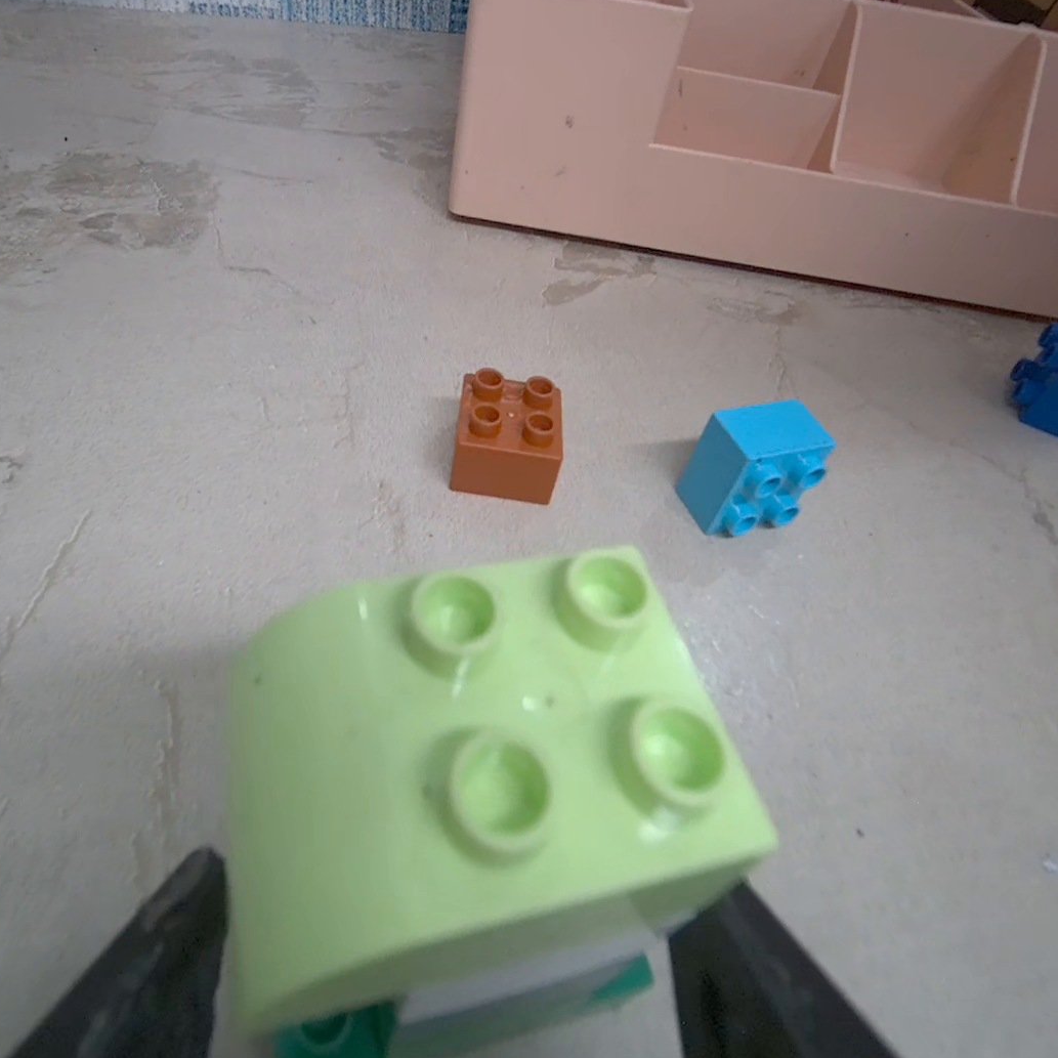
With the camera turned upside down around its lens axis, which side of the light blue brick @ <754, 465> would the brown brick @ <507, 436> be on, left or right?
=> right
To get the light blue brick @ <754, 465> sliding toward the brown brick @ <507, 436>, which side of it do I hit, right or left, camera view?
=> right
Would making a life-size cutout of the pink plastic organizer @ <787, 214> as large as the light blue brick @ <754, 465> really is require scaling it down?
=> yes
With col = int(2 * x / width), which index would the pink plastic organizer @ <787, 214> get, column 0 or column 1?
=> column 1
